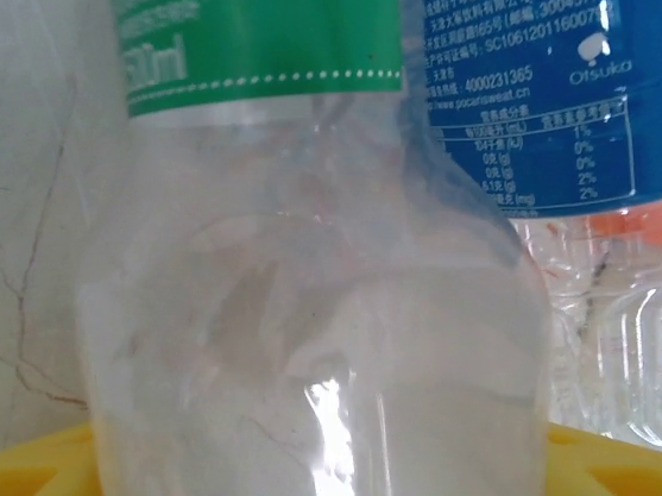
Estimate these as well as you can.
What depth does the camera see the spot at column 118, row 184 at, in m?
around 0.084 m
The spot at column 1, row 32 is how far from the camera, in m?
around 0.072 m
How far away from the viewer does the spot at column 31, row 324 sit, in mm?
around 81 mm
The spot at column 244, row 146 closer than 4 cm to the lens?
no
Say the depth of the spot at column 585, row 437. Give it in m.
around 0.078 m
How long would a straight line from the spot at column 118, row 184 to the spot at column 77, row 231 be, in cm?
around 1.1 cm
